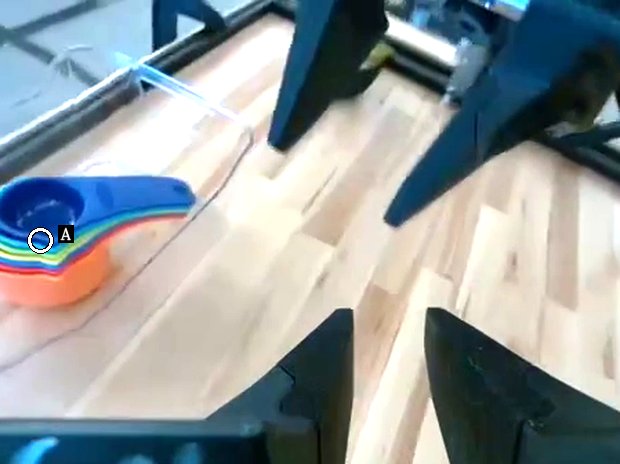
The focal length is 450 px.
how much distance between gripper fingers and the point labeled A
276 millimetres
